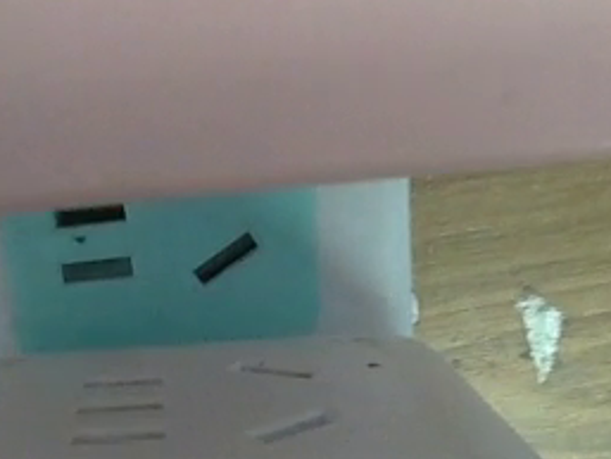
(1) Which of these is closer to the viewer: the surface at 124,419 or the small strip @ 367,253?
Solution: the surface at 124,419
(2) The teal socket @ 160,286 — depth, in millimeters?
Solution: roughly 103 mm
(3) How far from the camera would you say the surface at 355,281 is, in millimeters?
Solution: roughly 107 mm
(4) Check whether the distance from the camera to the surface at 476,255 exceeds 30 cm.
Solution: no
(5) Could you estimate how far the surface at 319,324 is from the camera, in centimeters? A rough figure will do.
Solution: roughly 11 cm
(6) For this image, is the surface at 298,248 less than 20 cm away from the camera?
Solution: yes
